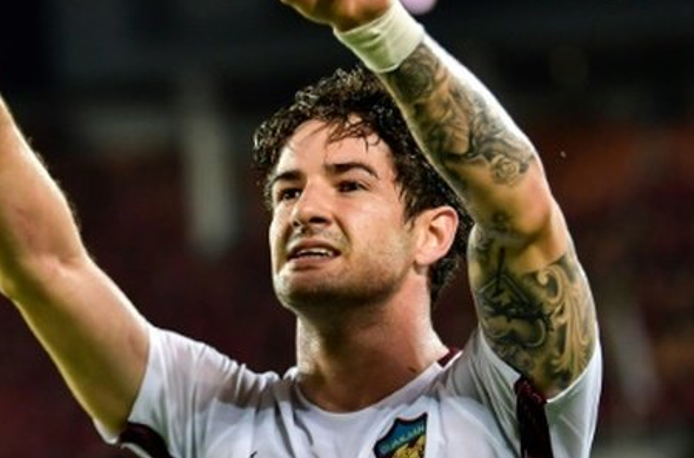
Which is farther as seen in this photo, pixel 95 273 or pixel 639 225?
pixel 639 225

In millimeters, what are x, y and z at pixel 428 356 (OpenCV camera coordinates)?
(125, 194, 7611)

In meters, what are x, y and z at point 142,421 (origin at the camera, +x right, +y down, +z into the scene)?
(-0.31, 0.29, 7.59)

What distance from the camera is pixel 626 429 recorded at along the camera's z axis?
155 ft

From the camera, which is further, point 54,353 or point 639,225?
point 639,225

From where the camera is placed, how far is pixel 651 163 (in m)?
55.9

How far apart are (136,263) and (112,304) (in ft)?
159

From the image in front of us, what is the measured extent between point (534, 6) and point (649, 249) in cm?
1594

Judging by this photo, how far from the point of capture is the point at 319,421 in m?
7.50

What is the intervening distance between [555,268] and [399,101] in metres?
0.34

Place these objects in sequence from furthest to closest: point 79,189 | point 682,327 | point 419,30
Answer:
point 79,189
point 682,327
point 419,30

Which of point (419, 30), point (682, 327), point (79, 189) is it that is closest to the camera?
point (419, 30)

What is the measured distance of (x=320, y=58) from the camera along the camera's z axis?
42124 mm

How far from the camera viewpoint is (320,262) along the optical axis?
23.5 feet

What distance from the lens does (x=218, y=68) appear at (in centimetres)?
3970

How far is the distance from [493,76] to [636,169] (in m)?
5.72

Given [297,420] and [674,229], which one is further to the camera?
[674,229]

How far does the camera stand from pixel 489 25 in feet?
118

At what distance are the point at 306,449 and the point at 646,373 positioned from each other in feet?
140

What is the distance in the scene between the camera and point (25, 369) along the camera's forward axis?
55976 millimetres

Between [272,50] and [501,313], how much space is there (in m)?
31.6

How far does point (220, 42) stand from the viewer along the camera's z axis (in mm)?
38799

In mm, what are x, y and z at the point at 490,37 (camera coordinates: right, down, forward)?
(1048, -1392, 36448)
